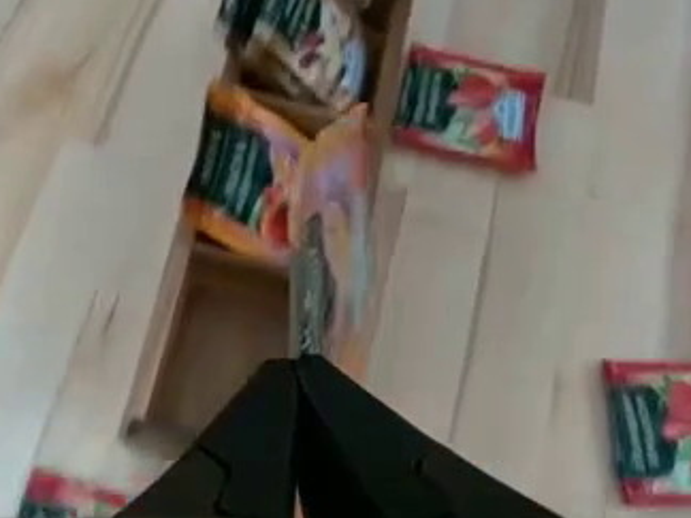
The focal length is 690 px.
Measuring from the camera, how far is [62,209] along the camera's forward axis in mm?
321

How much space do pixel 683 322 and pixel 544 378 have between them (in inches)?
3.15

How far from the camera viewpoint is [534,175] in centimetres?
38.2

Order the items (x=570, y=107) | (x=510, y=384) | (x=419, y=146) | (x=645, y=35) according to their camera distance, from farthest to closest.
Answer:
(x=645, y=35)
(x=570, y=107)
(x=419, y=146)
(x=510, y=384)

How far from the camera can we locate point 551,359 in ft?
1.14

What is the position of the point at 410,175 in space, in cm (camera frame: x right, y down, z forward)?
(3.2, -4.3, 36.7)

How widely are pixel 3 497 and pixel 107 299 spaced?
0.319ft

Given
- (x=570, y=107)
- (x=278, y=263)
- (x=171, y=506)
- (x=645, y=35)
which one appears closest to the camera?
(x=171, y=506)

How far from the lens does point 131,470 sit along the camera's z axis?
28.7 cm

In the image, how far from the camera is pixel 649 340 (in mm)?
361

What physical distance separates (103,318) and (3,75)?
144 millimetres

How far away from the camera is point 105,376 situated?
11.75 inches

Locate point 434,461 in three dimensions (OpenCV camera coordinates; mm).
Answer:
(9, 21, 73)

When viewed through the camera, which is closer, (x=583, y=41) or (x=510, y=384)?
(x=510, y=384)

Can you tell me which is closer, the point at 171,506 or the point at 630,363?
the point at 171,506

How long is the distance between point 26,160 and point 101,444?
0.478 ft

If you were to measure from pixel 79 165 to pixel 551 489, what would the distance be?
0.27 meters

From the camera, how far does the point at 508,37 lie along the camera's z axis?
410 millimetres

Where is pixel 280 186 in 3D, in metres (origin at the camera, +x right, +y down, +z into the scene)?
(-0.028, -0.031, 0.294)

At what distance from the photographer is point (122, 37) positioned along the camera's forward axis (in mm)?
362

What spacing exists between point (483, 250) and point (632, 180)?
9.6cm

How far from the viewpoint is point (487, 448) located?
325mm

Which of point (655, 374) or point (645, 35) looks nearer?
point (655, 374)
